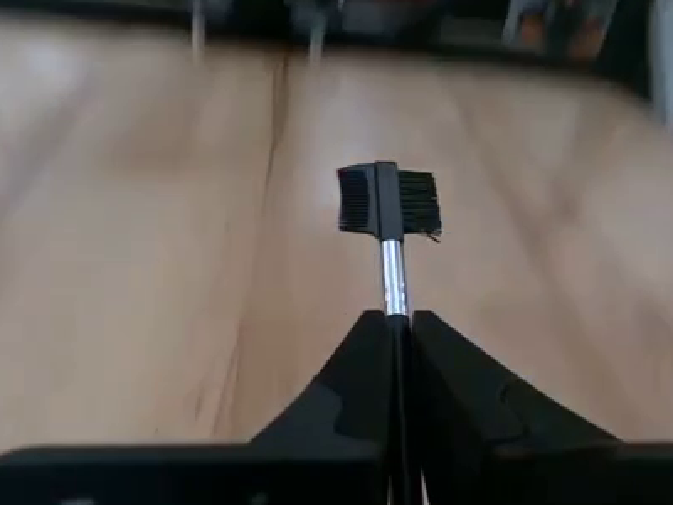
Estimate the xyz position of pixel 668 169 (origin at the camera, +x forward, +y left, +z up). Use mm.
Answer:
(385, -241, 60)

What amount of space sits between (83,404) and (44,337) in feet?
0.115

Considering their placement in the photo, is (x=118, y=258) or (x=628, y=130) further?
(x=628, y=130)

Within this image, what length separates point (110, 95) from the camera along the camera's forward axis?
36.9 centimetres

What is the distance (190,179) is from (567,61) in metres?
0.434

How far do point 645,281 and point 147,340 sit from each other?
22.9cm

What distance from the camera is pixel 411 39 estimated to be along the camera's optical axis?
51.8 centimetres

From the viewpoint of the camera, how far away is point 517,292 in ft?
0.795

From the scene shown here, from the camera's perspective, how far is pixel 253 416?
17.2 cm

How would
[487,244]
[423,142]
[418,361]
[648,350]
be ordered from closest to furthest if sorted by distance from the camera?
[418,361], [648,350], [487,244], [423,142]

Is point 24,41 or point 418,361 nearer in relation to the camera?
point 418,361

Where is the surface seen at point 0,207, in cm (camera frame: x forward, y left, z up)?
(24.7, 15.1, 2.0)

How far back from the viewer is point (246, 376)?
0.185 m

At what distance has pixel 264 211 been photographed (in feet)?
0.892

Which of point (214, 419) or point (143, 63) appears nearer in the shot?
point (214, 419)

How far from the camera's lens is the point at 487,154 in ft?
1.194

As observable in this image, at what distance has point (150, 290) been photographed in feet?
0.701

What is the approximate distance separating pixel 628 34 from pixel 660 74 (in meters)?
0.062

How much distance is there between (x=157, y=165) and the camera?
29.6 cm

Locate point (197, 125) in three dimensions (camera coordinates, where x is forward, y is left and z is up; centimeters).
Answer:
(34.5, 8.8, 8.0)

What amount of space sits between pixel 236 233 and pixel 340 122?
156mm

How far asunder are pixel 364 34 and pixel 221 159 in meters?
0.269

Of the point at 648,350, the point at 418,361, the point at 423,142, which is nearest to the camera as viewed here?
the point at 418,361
